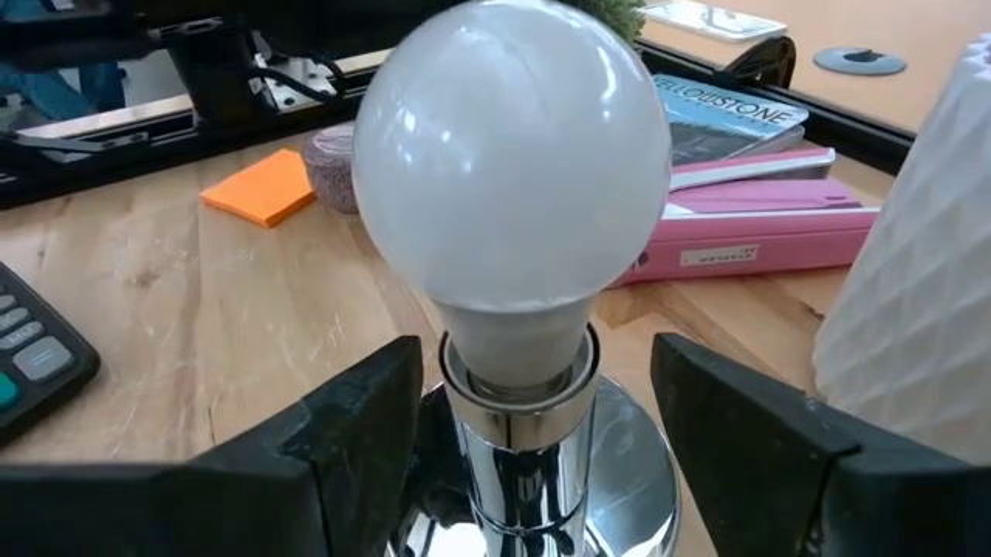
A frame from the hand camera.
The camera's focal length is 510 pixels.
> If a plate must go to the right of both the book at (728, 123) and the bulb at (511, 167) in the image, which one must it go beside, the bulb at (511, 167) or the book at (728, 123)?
the book
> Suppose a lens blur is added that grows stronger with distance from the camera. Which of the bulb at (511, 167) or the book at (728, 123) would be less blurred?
the bulb
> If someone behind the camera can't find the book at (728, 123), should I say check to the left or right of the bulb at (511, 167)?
right
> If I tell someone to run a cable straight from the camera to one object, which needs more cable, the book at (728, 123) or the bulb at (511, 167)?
the book
